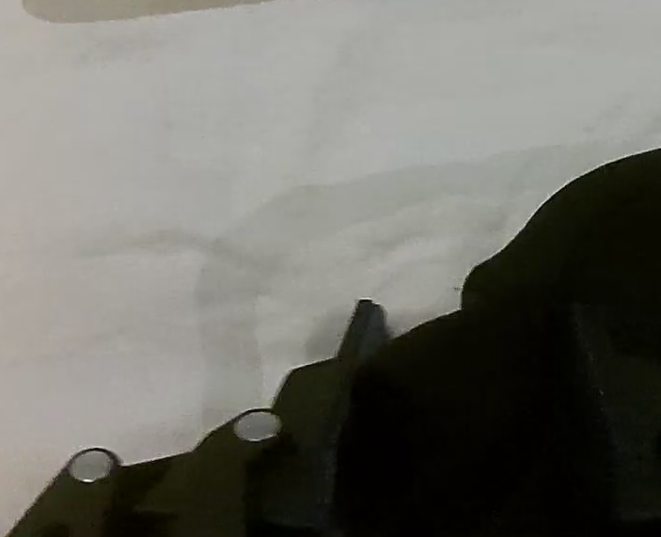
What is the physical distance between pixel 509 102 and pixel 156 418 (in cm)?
12.3

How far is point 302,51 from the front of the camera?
6.27 inches

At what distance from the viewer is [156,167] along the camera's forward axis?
14.0 centimetres

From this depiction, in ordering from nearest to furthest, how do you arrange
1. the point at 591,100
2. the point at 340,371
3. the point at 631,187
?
1. the point at 340,371
2. the point at 631,187
3. the point at 591,100

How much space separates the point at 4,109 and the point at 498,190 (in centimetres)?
14.4

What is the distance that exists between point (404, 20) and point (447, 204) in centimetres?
6.9

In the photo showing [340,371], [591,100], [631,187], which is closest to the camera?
[340,371]

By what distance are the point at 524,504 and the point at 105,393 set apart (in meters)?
0.086

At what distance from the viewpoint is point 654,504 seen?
0.061 metres

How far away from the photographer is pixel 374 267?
0.129 metres

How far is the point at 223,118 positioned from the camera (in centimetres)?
14.7

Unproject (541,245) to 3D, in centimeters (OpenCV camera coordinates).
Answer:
(4.7, -0.4, 12.3)

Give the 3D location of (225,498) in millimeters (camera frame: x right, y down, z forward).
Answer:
(-16, 31, 73)

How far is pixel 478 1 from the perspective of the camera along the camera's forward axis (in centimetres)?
17.3

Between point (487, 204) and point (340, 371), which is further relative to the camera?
point (487, 204)

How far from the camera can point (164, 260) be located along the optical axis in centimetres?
12.9

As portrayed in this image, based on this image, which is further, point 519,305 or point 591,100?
point 591,100

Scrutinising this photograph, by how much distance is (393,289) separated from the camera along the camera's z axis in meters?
0.127

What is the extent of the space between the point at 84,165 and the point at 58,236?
0.81 inches

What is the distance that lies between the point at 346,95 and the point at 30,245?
0.093 m

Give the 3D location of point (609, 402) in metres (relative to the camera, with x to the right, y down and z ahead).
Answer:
(0.041, 0.022, 0.080)

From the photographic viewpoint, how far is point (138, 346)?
0.119 metres
